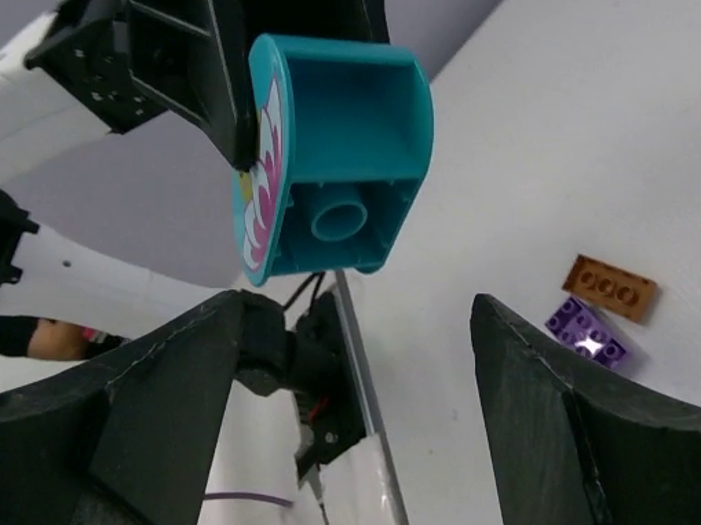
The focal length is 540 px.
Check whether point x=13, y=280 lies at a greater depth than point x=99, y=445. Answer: yes
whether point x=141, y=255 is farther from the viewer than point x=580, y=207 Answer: yes
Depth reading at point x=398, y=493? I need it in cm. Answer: 49.3
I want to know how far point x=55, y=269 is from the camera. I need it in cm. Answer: 44.2
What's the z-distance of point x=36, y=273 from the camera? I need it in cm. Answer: 43.3
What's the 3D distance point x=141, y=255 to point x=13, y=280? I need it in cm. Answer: 41.8
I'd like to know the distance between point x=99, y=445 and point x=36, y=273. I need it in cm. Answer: 41.5
